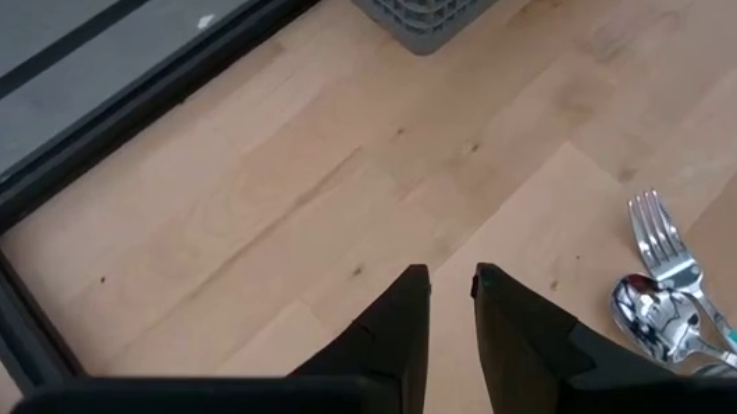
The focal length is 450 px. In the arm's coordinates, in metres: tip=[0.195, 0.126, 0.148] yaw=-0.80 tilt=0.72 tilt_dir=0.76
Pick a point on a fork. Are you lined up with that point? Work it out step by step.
Fork: at (670, 263)
Where the gripper would land if it went straight down: (430, 345)
Error right in the image ≈ 0.143 m
Error up in the image ≈ 0.045 m
Image right, in the arm's axes = (cos(yaw), sin(yaw)) = (cos(-0.80), sin(-0.80)) = (0.697, -0.717)
Image up, in the arm's axes = (-sin(yaw), cos(yaw)) = (0.717, 0.697)
Move = error right × image right + error up × image up = 0.143 × (0.697, -0.717) + 0.045 × (0.717, 0.697) = (0.132, -0.071) m
Target = tip + move = (0.195, 0.126) + (0.132, -0.071) = (0.327, 0.055) m
Distance to move = √(0.132² + (-0.071)²) = 0.150 m
Lined up (within 0.02 m)? 0.150 ≥ 0.02, so no
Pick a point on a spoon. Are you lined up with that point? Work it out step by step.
Spoon: at (655, 314)
Where the gripper would land if it went straight down: (430, 345)
Error right in the image ≈ 0.121 m
Error up in the image ≈ 0.014 m
Image right, in the arm's axes = (cos(yaw), sin(yaw)) = (cos(-0.80), sin(-0.80)) = (0.697, -0.717)
Image up, in the arm's axes = (-sin(yaw), cos(yaw)) = (0.717, 0.697)
Move = error right × image right + error up × image up = 0.121 × (0.697, -0.717) + 0.014 × (0.717, 0.697) = (0.094, -0.077) m
Target = tip + move = (0.195, 0.126) + (0.094, -0.077) = (0.289, 0.049) m
Distance to move = √(0.094² + (-0.077)²) = 0.122 m
Lined up (within 0.02 m)? 0.122 ≥ 0.02, so no
